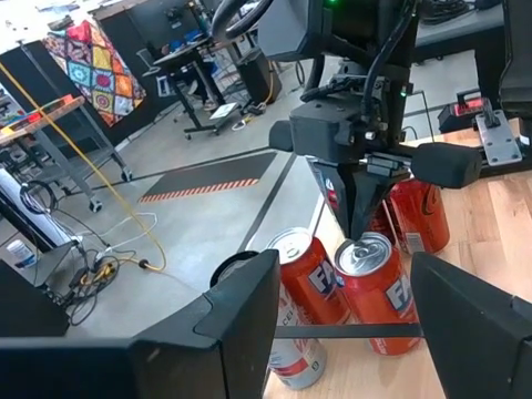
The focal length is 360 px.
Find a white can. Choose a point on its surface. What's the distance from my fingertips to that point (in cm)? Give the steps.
Where the fingertips would meet: pixel (346, 265), depth ≈ 11.0 cm
White can: pixel (26, 259), depth ≈ 285.1 cm
Ahead = object depth - fingertip depth = 285.1 - 11.0 = 274.1 cm
Right of the fingertips ≈ -231.8 cm
Down from the fingertips ≈ 43.9 cm
Distance = √(ahead² + right² + down²) = √(274.1² + (-231.8)² + 43.9²) = 361.6 cm
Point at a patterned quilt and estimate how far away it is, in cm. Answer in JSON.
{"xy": [80, 48], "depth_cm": 491.8}
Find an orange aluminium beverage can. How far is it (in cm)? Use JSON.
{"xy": [306, 267], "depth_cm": 36.0}
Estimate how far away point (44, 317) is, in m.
2.095
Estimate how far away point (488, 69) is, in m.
0.858
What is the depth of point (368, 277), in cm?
31.1
